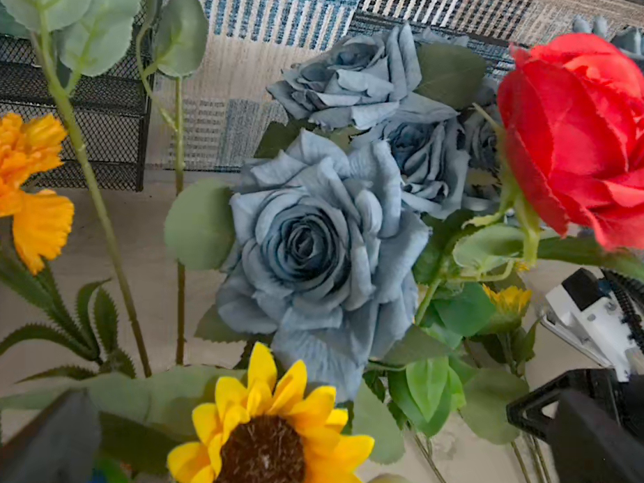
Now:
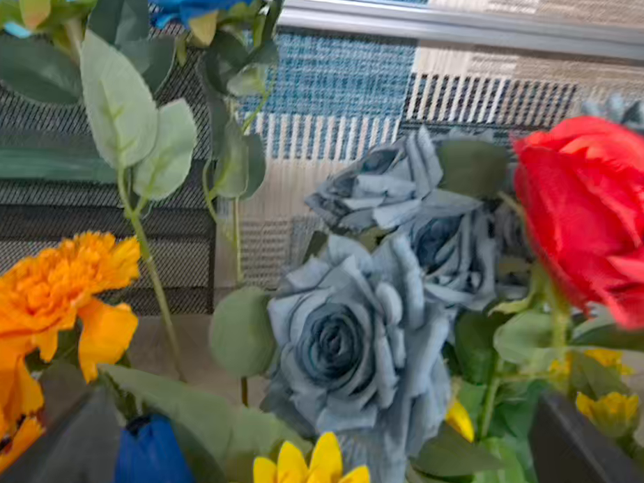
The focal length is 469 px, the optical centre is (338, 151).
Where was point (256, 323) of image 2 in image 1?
[215, 217]
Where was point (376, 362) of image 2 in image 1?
[351, 270]
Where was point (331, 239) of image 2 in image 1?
[303, 135]
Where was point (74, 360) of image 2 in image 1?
[11, 250]
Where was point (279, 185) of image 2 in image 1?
[219, 63]
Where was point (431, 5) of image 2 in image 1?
out of view
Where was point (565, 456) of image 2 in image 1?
on the gripper
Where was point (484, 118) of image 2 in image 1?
[438, 21]
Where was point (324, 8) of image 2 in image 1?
out of view
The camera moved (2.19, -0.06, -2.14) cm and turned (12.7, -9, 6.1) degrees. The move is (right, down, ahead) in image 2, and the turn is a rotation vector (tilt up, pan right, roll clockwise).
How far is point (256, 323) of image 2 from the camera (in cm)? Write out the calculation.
In image 1: (215, 217)
Lens distortion: small, but non-square pixels can throw off triangulation
Depth: about 21.8 cm
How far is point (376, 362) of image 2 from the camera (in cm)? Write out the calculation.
In image 1: (351, 270)
Lens distortion: small, but non-square pixels can throw off triangulation
Depth: about 17.7 cm
